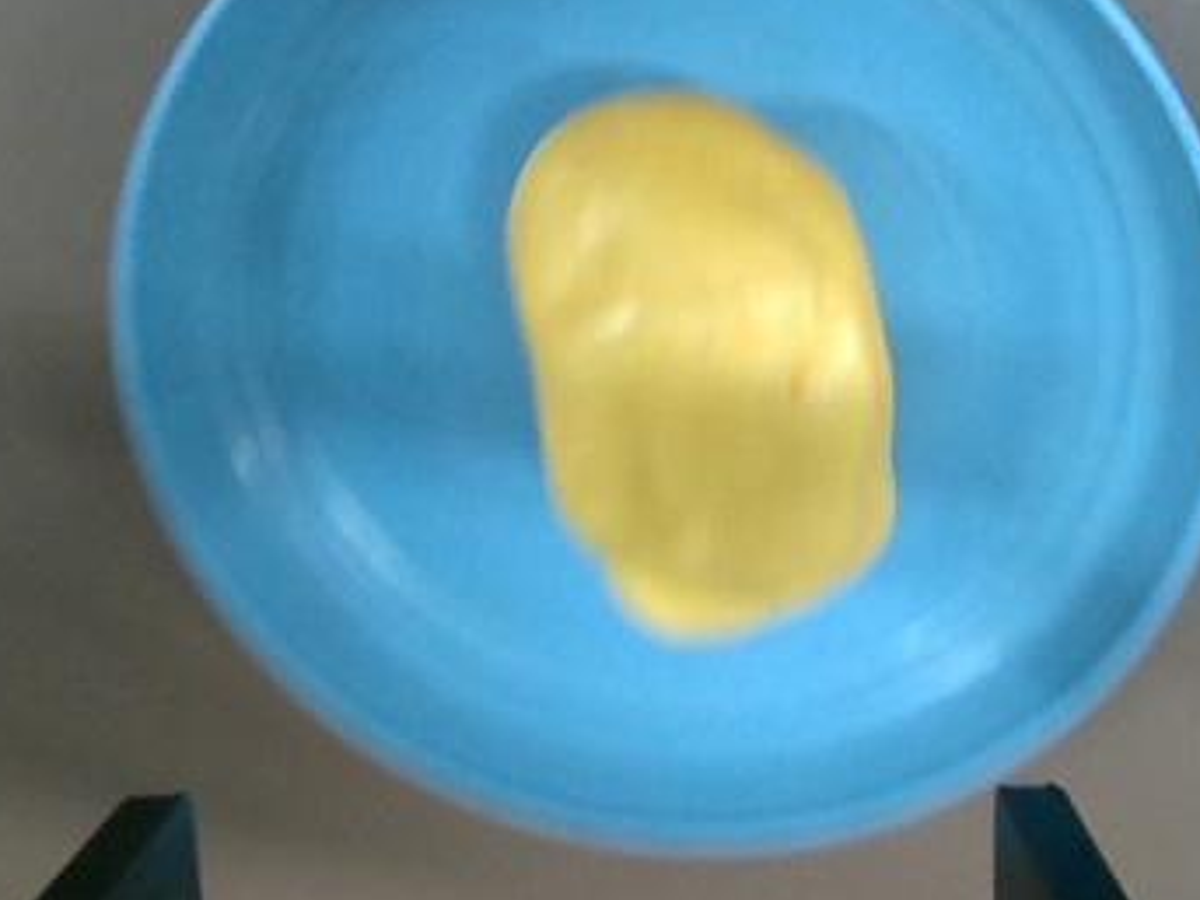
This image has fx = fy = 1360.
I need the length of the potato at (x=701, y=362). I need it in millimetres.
around 88 mm
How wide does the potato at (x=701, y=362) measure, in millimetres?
That'd be about 55 mm.
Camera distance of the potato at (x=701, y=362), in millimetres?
Its depth is about 204 mm.
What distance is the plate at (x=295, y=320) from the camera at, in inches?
10.1 in.
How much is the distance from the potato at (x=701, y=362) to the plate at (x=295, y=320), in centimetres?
About 9.3 cm.
